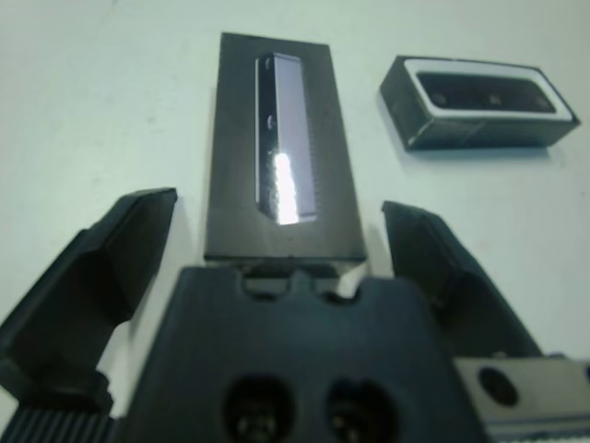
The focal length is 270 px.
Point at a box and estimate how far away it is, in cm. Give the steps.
Location: (283, 211)
Endpoints: (212, 152), (349, 161)
Span in pixels = sqrt((349 - 212)**2 + (161 - 152)**2) = 137 px
Actual span ~ 5.7 cm
Distance from the camera = focal length * actual span / span in pixels = 270 * 5.7 / 137 = 11.2 cm
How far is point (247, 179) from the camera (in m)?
0.106
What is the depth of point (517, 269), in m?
0.139
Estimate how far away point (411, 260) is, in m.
0.097
